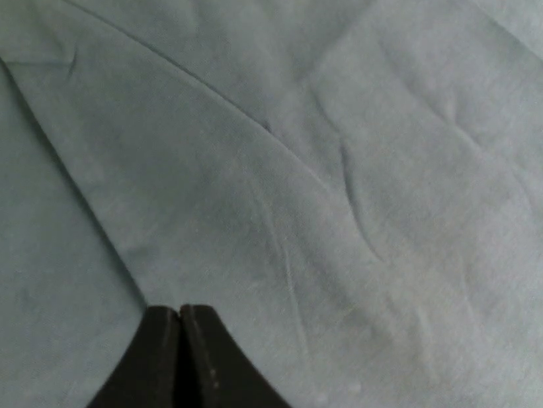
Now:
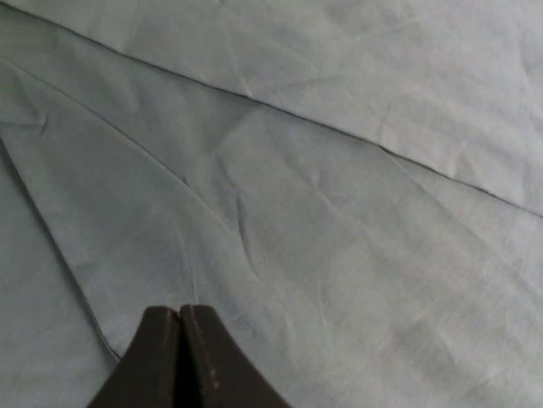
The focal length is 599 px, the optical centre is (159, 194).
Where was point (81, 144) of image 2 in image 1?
[123, 85]
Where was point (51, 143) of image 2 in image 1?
[84, 86]
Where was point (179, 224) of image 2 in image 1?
[262, 187]
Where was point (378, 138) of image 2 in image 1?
[536, 45]
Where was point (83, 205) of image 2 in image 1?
[132, 169]
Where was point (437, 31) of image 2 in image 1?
out of view
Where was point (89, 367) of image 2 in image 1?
hidden
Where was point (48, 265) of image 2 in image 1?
[91, 252]
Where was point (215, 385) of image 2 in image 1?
on the gripper
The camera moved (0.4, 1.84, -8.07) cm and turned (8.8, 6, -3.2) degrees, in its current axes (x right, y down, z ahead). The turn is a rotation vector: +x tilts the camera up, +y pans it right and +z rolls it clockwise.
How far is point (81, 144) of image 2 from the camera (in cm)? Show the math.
Same point in image 1: (123, 85)
Lens distortion: small
Corrected for the turn = (123, 85) rotated by (-8.8, -6, 3.2) degrees = (64, 174)
Disparity in y = 174 - 144 = 30 px
Pixels from centre = 174 - 194 = -20 px
Depth = (focal length * move down - pixels from centre * move ahead) / disparity = (599 * 1.84 - (-20) * (-8.07)) / 30 = (1102.16 - 161.4) / 30 = 940.76 / 30 = 31.4 cm
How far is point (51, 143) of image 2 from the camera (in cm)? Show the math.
Same point in image 1: (84, 86)
Lens distortion: small
Corrected for the turn = (84, 86) rotated by (-8.8, -6, 3.2) degrees = (25, 172)
Disparity in y = 172 - 143 = 29 px
Pixels from centre = 172 - 194 = -22 px
Depth = (focal length * move down - pixels from centre * move ahead) / disparity = (599 * 1.84 - (-22) * (-8.07)) / 29 = (1102.16 - 177.54) / 29 = 924.62 / 29 = 31.9 cm
